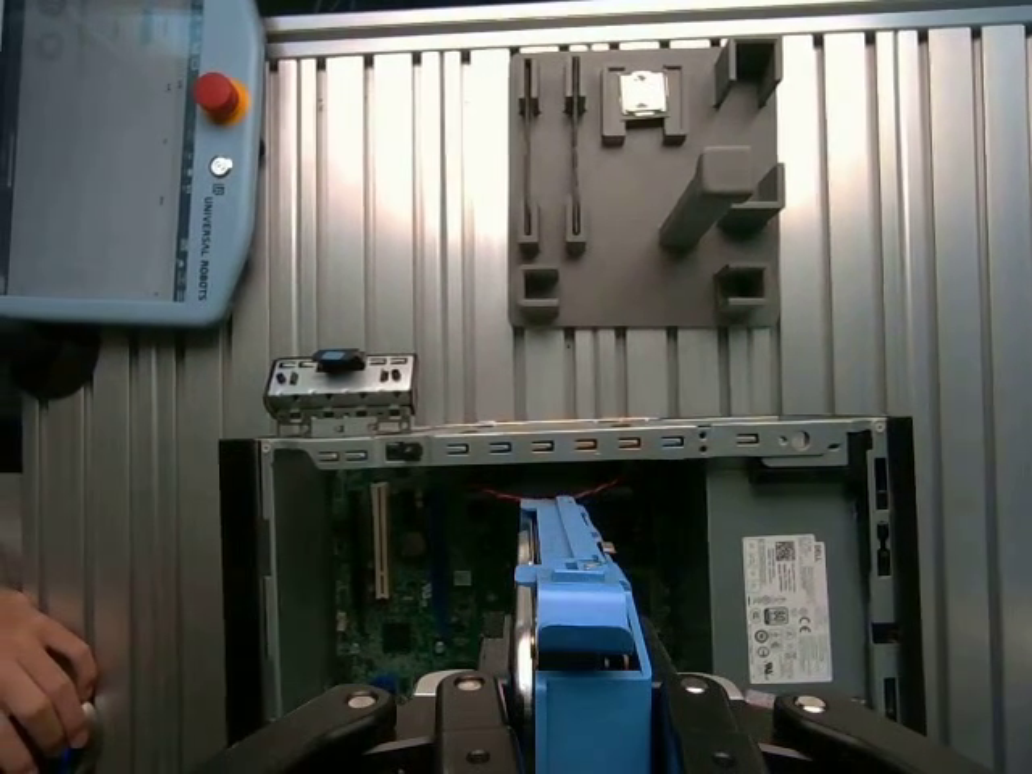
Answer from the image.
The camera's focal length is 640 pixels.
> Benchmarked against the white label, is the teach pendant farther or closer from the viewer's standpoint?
farther
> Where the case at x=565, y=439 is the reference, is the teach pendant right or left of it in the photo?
left
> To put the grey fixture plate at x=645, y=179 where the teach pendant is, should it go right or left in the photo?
left
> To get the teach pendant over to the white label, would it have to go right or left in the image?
right
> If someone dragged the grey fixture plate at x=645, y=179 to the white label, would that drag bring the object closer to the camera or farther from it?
closer
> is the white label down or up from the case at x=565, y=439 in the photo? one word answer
down
